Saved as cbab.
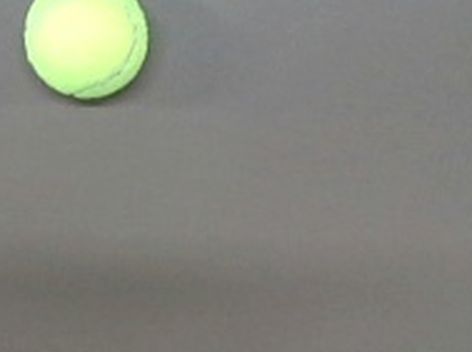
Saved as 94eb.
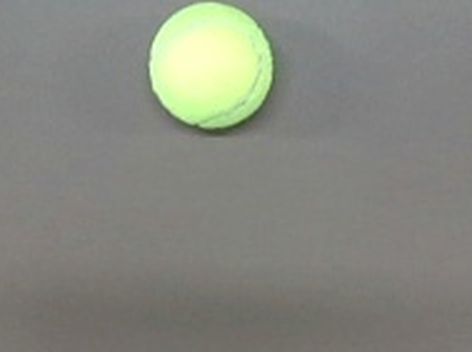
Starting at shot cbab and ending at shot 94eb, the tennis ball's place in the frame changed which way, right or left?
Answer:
Right
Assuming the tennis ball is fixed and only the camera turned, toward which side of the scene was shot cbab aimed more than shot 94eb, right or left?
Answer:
Right
